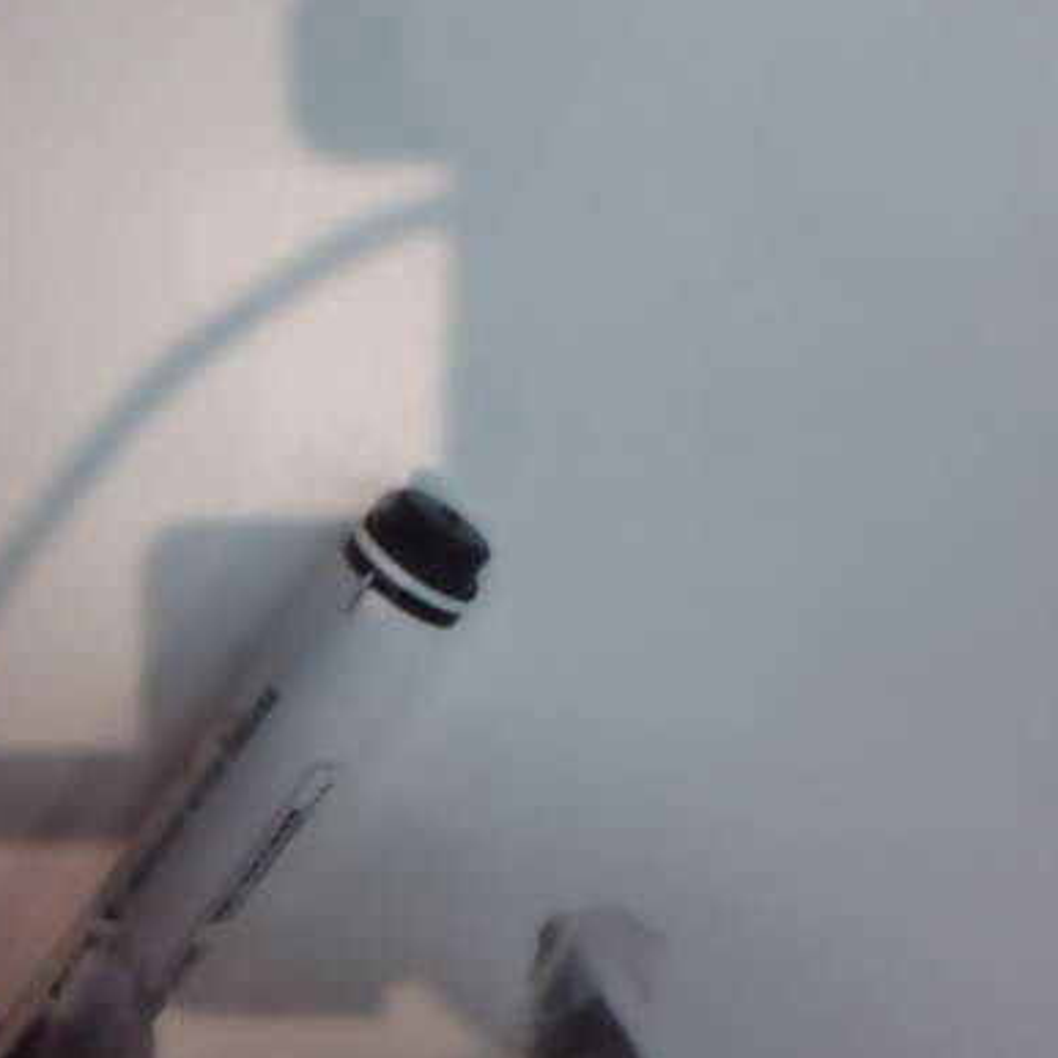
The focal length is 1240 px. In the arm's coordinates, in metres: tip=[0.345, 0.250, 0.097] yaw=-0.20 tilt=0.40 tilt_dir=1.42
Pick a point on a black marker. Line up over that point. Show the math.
Black marker: pixel (283, 798)
Where the gripper would land: (403, 698)
Gap right in the picture ≈ -0.012 m
Gap up in the picture ≈ -0.010 m
Picture right, in the arm's axes = (cos(yaw), sin(yaw)) = (cos(-0.20), sin(-0.20)) = (0.980, -0.199)
Picture up, in the arm's axes = (-sin(yaw), cos(yaw)) = (0.199, 0.980)
Move = gap right × picture right + gap up × picture up = -0.012 × (0.980, -0.199) + (-0.010) × (0.199, 0.980) = (-0.014, -0.007) m
Goal = tip + move = (0.345, 0.250) + (-0.014, -0.007) = (0.331, 0.243) m
Length of the move = √((-0.014)² + (-0.007)²) = 0.016 m
Lined up already (within 0.02 m)? 0.016 < 0.02, so yes
